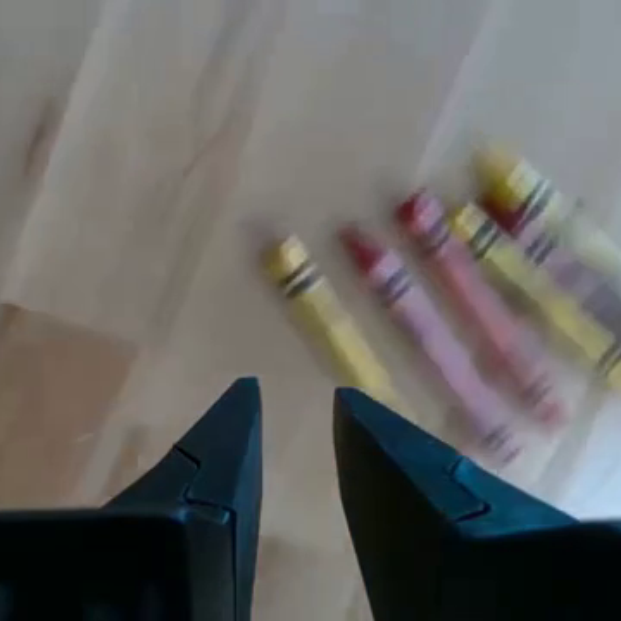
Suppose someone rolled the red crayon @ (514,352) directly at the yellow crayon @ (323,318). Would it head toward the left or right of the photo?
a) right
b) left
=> b) left
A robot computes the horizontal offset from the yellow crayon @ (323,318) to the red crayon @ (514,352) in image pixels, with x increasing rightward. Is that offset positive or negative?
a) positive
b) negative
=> a) positive
